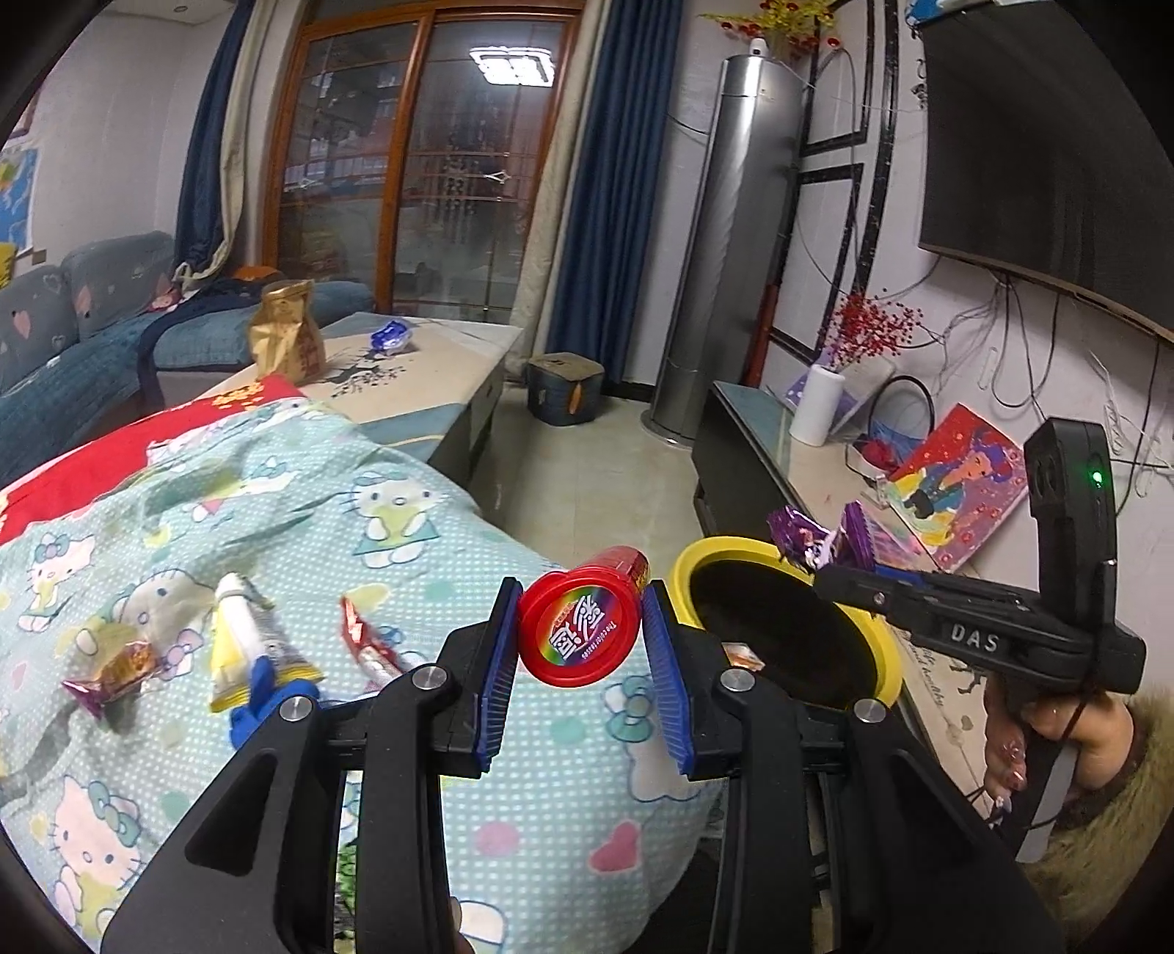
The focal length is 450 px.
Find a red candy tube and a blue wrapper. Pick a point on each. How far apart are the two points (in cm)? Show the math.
Red candy tube: pixel (579, 630), depth ≈ 10.9 cm
Blue wrapper: pixel (392, 337), depth ≈ 114.3 cm
Gap in the image plane ≈ 69.8 cm
Depth gap = 114.3 - 10.9 = 103.4 cm
Distance = √(gap in the image plane² + depth gap²) = √(69.8² + 103.4²) = 124.8 cm
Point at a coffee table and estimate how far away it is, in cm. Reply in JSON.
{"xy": [439, 366], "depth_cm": 111.9}
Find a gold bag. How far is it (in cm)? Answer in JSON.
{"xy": [287, 340], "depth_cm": 81.9}
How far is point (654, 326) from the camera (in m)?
2.116
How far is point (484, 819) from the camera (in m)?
0.169
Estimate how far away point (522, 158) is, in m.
1.894
